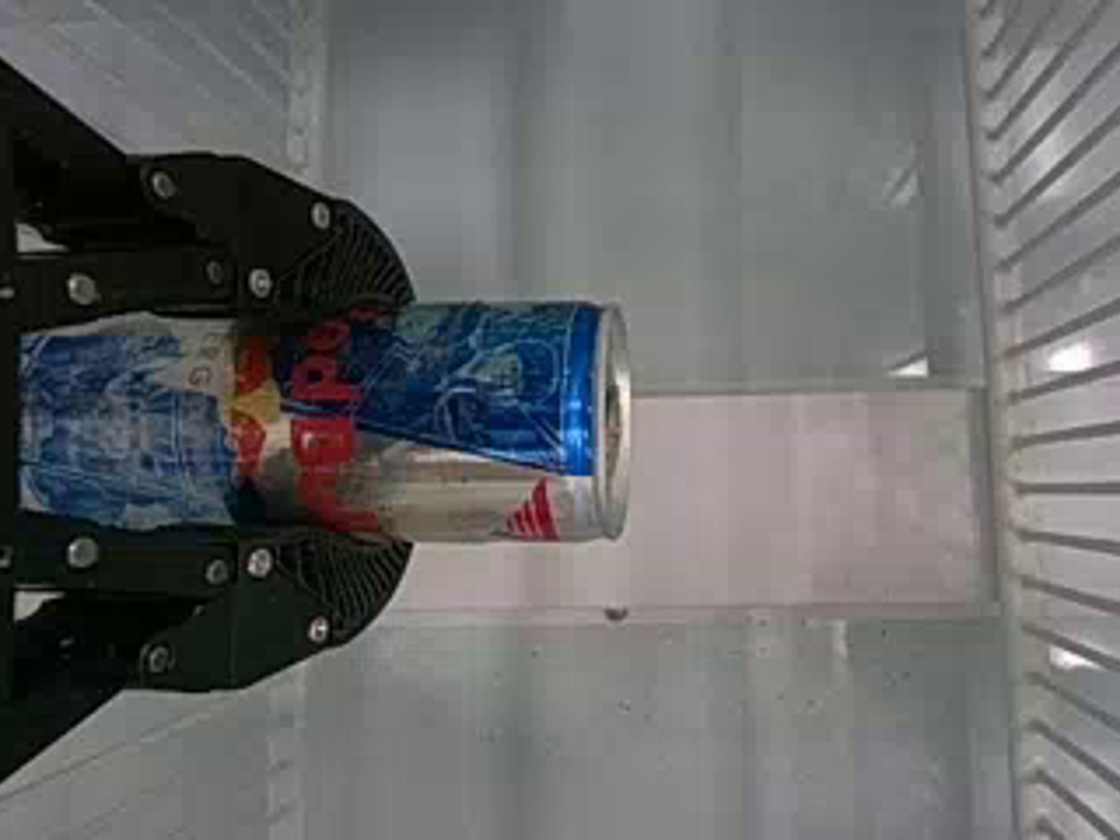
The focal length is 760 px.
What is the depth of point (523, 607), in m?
0.306
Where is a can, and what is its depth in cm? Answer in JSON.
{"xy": [418, 425], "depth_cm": 14.9}
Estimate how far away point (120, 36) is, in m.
0.242
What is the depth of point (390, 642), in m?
0.311
